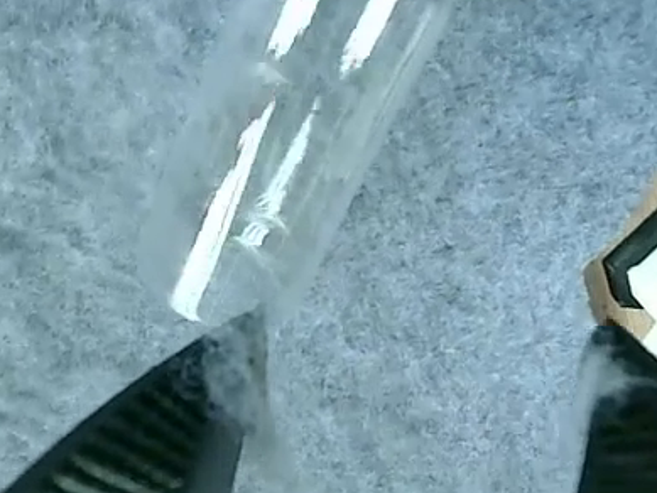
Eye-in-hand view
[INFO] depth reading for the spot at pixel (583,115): 19.1 cm
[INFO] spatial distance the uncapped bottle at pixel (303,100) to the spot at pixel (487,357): 9.6 cm
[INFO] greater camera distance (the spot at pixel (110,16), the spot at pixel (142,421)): The spot at pixel (110,16)
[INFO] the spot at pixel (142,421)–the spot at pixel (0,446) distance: 15.3 cm
